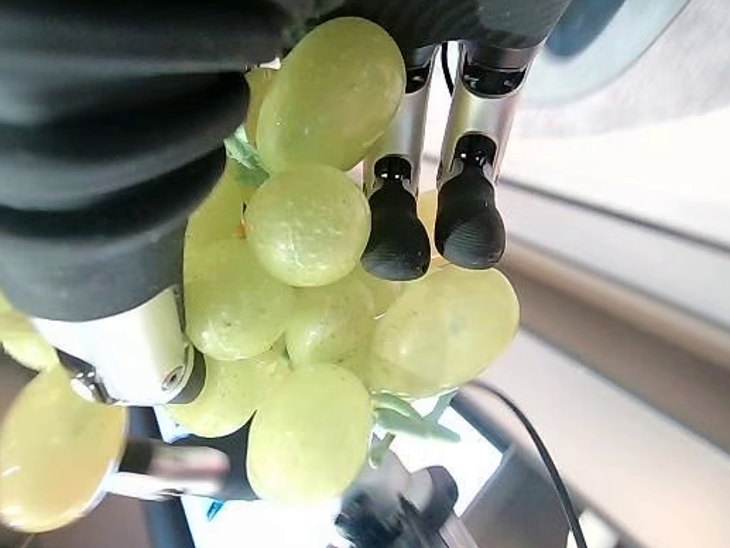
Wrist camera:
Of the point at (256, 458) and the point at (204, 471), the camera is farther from the point at (204, 471).
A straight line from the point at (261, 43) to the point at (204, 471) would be 0.181 metres long.
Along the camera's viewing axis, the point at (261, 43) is 0.062 metres out.
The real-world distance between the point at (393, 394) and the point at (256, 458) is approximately 0.047 metres.
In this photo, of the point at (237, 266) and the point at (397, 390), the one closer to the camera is the point at (237, 266).
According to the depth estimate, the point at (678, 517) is 0.834 metres from the camera.
